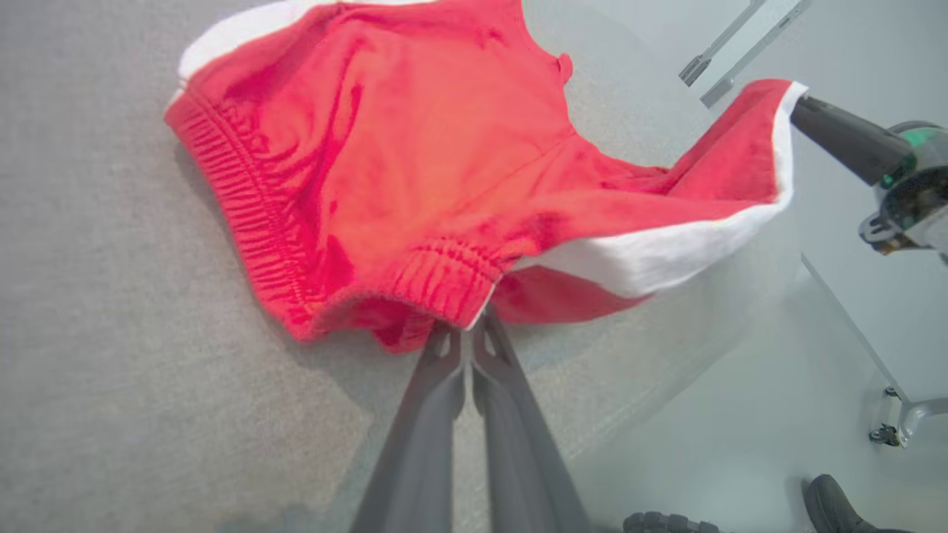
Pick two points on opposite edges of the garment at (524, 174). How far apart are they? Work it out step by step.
Actual size ~ 26.2 cm
Edge pixels: (206, 177), (791, 172)
Size in the image = sqrt((791 - 206)**2 + (177 - 172)**2) = 585 px
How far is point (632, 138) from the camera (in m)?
0.364
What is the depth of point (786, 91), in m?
0.202
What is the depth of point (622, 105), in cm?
38.6
